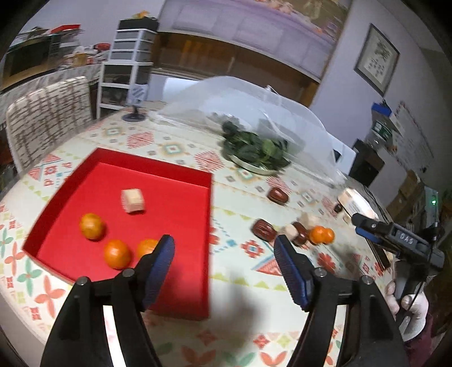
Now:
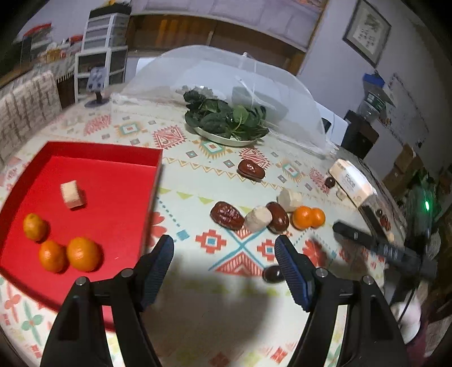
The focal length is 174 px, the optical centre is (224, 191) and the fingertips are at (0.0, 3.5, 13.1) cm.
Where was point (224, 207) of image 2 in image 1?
[263, 223]
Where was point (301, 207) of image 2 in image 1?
[317, 226]
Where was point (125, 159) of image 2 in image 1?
[179, 177]
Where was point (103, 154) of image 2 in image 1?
[158, 170]
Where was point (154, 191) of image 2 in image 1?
[207, 207]
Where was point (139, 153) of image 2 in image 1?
[192, 174]
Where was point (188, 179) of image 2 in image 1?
[230, 200]
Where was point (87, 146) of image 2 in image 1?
[141, 160]
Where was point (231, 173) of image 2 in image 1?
[262, 197]
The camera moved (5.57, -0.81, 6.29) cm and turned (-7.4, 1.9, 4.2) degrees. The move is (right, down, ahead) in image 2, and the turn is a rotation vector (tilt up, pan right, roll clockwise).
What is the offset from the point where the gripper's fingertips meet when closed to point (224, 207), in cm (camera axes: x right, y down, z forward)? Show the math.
Same point in image 1: (263, 223)
Lens distortion: small
With the camera's turn undone = (263, 223) rotated by (7.4, -1.9, -4.2) degrees = (258, 197)
Shift in x = 258 - 224 = 34 px
Pixels from centre = 258 - 224 = 34 px
Depth = (focal length * move right - pixels from centre * move ahead) / shift = (174 * 5.57 - 34 * 6.29) / 34 = (969.18 - 213.86) / 34 = 755.32 / 34 = 22.2 cm
Right of the camera = (x - centre x) * depth / focal length = (224 - 224) * 22.2 / 174 = 0.0 cm
Down from the camera = (y - centre y) * depth / focal length = (207 - 191) * 22.2 / 174 = 2.0 cm
Offset = (right, down, depth) - fingertips = (0.0, 2.0, 22.2) - (0.0, 3.5, 13.1) = (0.0, -1.5, 9.1) cm
Would closing now pinch that exact spot? no
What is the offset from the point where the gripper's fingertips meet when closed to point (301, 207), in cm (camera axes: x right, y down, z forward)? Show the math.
Same point in image 1: (317, 226)
Lens distortion: too large to triangulate
Depth by eye: about 24.8 cm
Right of the camera: about 11.8 cm
Down from the camera: about 2.4 cm
Offset = (right, down, depth) - fingertips = (11.8, 2.4, 24.8) - (0.0, 3.5, 13.1) = (11.8, -1.1, 11.7) cm
Would closing now pinch that exact spot? no
